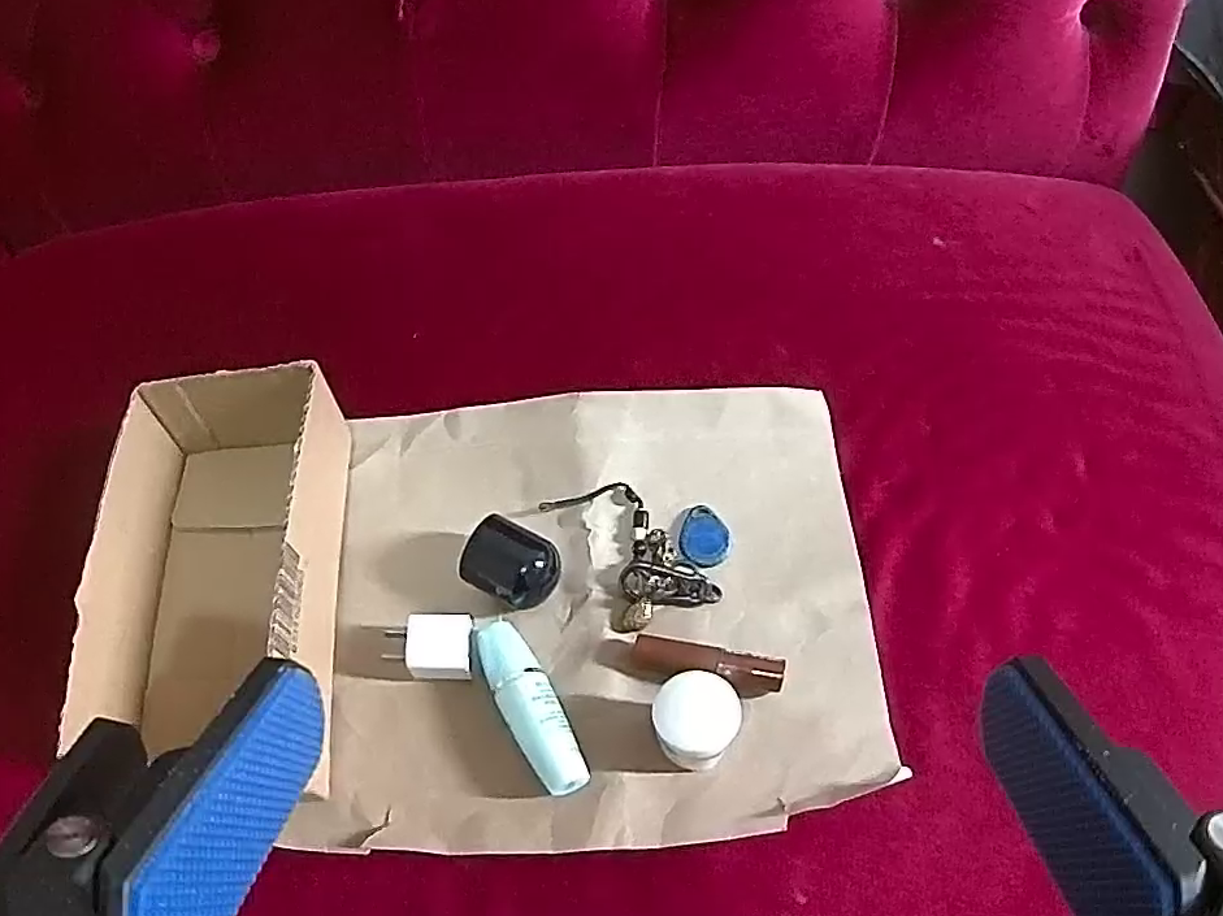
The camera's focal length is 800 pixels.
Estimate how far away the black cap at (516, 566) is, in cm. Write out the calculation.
Real span ≈ 4.7 cm
Edges: (468, 539), (555, 589)
Span in the image = √((555 − 468)² + (589 − 539)²) = 100 px
Distance from the camera = focal length × real span ÷ span in the image = 800 × 4.7 ÷ 100 = 37.6 cm
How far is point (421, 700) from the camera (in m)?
0.355
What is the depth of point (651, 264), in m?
0.517
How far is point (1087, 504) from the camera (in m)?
0.430
